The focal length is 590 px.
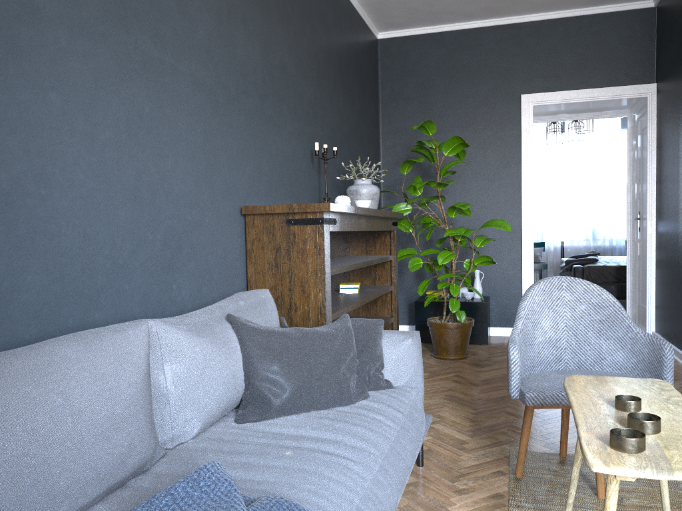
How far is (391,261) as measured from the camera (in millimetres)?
4553

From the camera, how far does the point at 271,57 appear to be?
3.28 metres

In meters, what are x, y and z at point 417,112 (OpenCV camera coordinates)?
(0.75, -1.50, 5.81)

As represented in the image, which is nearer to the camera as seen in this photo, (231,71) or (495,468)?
(495,468)

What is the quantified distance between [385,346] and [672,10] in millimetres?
4033

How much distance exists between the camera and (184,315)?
2.02m

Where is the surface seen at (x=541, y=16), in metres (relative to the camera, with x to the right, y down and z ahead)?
(1.85, -2.29, 5.43)

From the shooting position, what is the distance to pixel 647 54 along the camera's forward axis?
5221mm

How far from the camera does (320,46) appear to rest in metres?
4.11

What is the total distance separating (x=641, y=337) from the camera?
7.99 ft

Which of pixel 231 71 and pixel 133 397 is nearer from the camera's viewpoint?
pixel 133 397

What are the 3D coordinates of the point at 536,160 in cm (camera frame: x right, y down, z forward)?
(325, -174, 983)

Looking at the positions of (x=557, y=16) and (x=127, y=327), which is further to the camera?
(x=557, y=16)

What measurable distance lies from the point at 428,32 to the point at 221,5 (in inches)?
137

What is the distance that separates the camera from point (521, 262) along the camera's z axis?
5.62 metres

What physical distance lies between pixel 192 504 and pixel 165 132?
1527 millimetres

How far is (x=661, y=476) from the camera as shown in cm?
117

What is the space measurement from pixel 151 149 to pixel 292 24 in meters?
1.81

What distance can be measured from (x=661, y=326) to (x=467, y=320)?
5.63 feet

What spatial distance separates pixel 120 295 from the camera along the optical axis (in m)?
2.01

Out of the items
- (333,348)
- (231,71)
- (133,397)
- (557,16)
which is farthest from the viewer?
(557,16)

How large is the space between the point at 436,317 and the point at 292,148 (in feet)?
6.86

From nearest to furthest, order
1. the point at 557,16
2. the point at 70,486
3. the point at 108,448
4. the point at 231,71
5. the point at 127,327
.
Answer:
the point at 70,486 → the point at 108,448 → the point at 127,327 → the point at 231,71 → the point at 557,16
